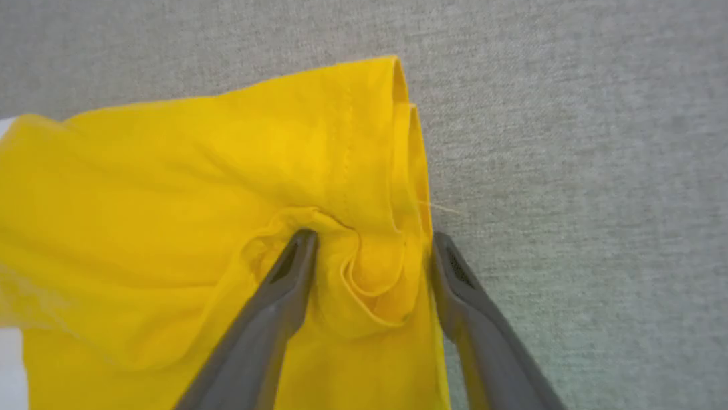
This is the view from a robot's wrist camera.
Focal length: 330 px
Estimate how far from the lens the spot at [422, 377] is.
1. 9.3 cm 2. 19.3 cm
1. 9.3 cm

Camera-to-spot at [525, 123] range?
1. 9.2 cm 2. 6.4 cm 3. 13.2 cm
1. 9.2 cm

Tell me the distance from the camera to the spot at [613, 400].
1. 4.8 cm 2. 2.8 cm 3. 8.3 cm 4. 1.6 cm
3. 8.3 cm

